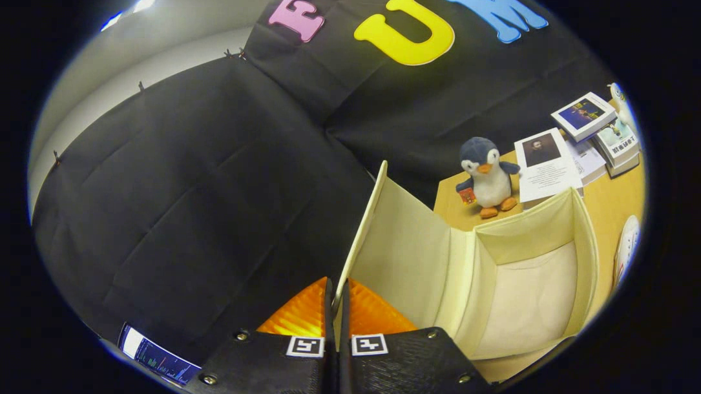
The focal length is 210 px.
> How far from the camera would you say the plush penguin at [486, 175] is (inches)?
~16.8 inches
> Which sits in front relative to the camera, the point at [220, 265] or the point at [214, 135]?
The point at [220, 265]
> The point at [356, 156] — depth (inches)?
~40.0 inches
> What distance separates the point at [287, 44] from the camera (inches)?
~27.0 inches
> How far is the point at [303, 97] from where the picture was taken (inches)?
~34.6 inches
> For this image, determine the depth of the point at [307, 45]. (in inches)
~26.3 inches
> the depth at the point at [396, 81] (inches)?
~26.5 inches
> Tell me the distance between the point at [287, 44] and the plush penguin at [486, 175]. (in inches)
~38.5 inches
